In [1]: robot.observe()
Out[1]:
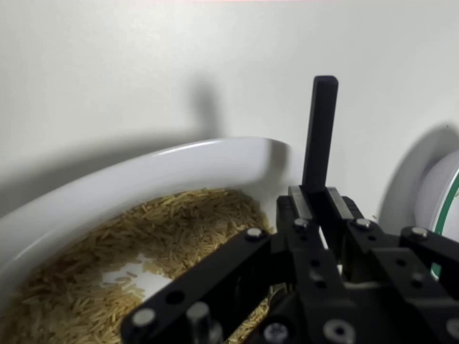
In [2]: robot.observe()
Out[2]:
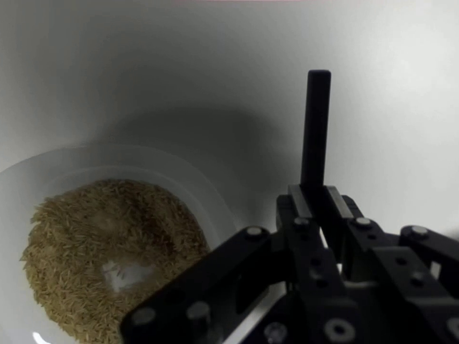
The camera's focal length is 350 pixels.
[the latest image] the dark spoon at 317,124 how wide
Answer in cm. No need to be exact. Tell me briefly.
I'd estimate 1 cm.
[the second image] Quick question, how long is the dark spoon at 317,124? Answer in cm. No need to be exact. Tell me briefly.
Estimated 5 cm.
